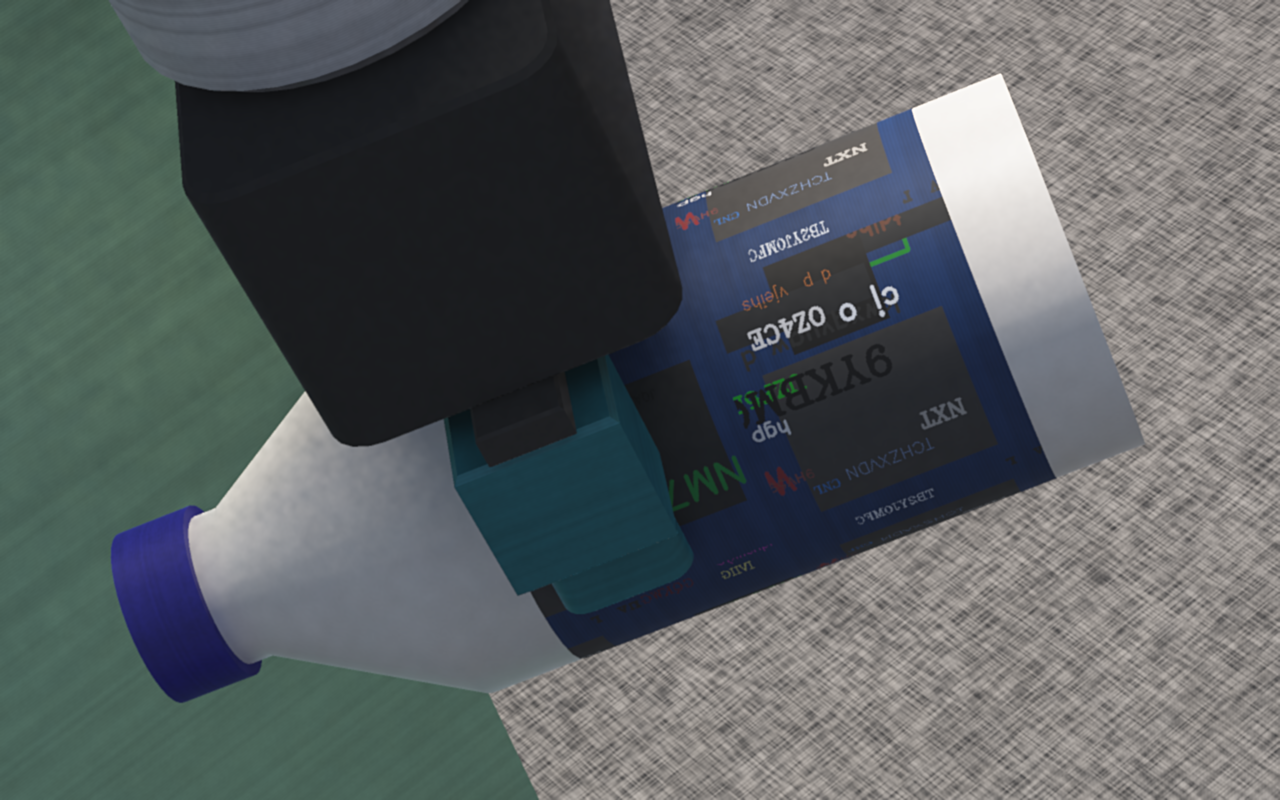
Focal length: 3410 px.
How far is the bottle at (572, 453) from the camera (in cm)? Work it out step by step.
Physical span ≈ 16.3 cm
Opposite edges: (128, 627), (1073, 258)
Span in the image = √((1073 - 128)² + (627 - 258)²) = 1014 px
Depth = focal length × physical span / span in the image = 3410 × 16.3 / 1014 = 54.8 cm
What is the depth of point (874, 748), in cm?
174.7
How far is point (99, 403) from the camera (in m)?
0.605
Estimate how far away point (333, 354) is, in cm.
47.6
